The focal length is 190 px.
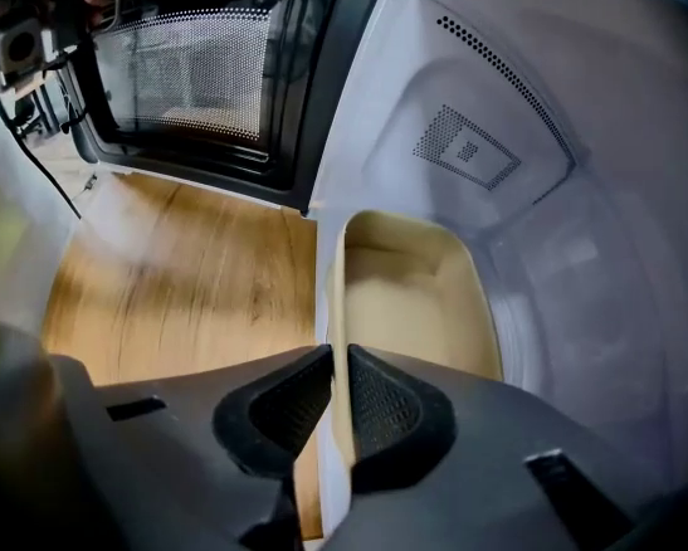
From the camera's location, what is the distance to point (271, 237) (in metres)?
0.20

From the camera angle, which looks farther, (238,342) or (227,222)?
(227,222)

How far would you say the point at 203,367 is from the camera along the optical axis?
0.14m

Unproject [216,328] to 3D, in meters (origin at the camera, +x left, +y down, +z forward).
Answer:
(0.113, 0.050, 0.151)

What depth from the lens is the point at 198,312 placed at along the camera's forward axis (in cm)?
14.7

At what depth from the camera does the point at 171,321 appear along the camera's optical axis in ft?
0.45

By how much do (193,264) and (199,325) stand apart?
60mm

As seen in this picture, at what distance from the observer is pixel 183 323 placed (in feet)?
0.46

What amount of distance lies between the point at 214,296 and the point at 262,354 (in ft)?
0.23

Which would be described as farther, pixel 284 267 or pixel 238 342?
pixel 284 267

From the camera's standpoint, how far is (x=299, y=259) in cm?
19.7

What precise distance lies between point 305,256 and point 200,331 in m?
0.12

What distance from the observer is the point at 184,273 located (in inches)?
6.04

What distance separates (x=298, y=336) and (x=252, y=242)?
0.11 m

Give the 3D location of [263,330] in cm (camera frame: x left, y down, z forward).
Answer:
(7.3, 5.1, 16.4)

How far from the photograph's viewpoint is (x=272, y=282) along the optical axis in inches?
7.14
